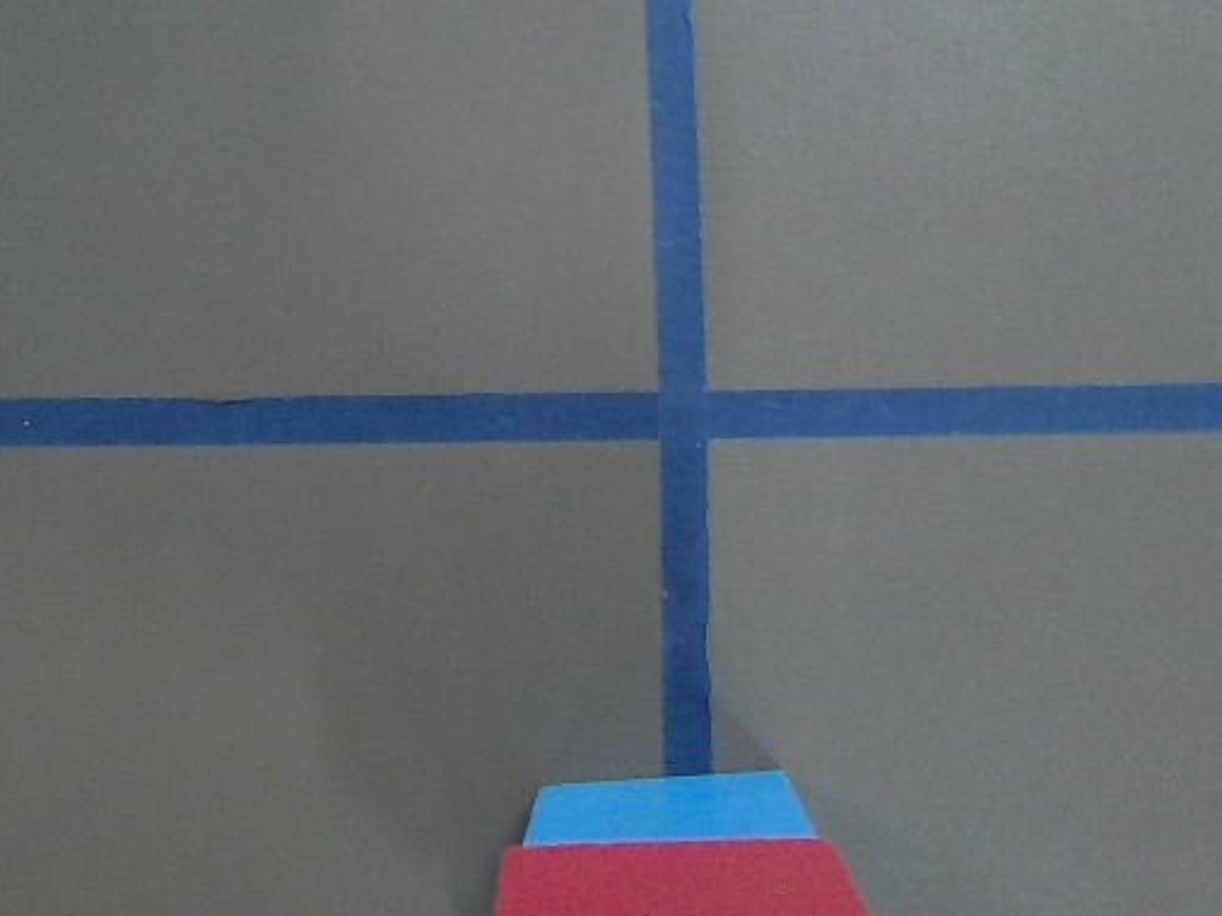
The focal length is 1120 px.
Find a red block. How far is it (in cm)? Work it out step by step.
Pixel: (762, 905)
Opposite edges: (497, 905), (864, 905)
Apparent size = 864 - 497 = 367 px
True size: about 5.1 cm
Distance = focal length * true size / apparent size = 1120 * 5.1 / 367 = 15.6 cm
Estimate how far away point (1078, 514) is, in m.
0.229
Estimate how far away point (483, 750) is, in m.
0.230
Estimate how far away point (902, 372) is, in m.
0.231
